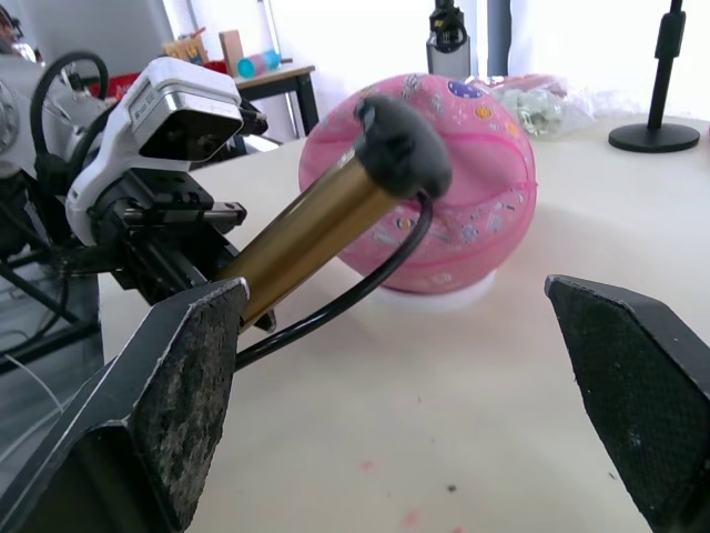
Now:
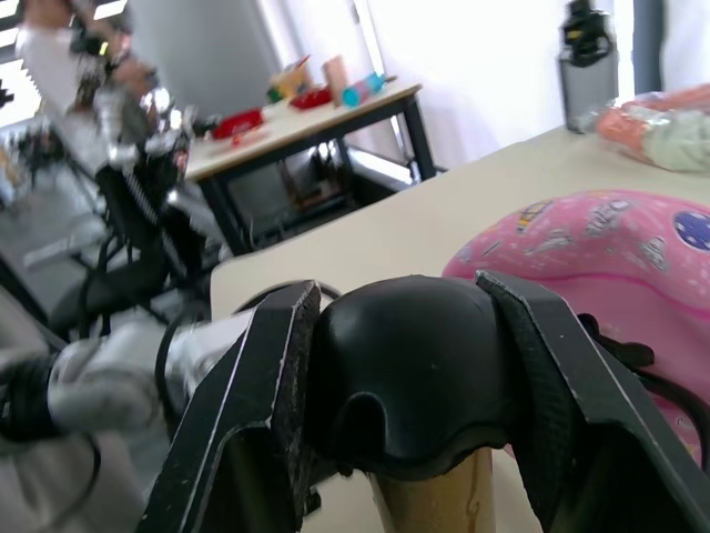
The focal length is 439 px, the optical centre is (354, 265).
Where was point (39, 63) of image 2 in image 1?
out of view
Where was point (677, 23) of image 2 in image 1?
[516, 34]
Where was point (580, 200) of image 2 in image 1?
[399, 77]
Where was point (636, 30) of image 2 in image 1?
[488, 34]
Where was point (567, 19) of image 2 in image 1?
[434, 11]
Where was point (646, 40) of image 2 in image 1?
[495, 43]
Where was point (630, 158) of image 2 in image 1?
hidden
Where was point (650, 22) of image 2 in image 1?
[498, 29]
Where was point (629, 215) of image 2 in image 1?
[424, 81]
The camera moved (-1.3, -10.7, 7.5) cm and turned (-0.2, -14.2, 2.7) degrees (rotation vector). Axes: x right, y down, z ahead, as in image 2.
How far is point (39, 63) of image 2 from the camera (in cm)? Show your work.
Same point in image 1: out of view, so can't triangulate
Depth by eye ≈ 139.6 cm
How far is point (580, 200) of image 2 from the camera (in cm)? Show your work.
Same point in image 1: (399, 77)
Lens distortion: small
Corrected for the turn = (399, 77) rotated by (0.2, 14.2, -2.7) degrees = (505, 60)
Parallax in y = 60 - 200 = -140 px
Pixels from centre = 60 - 265 = -205 px
Depth = (focal length × move down - pixels from centre × move ahead) / parallax = (439 × (-10.7) - (-205) × 7.5) / (-140) = (-4697.3 - (-1537.5)) / (-140) = -3159.8 / (-140) = 22.6 cm
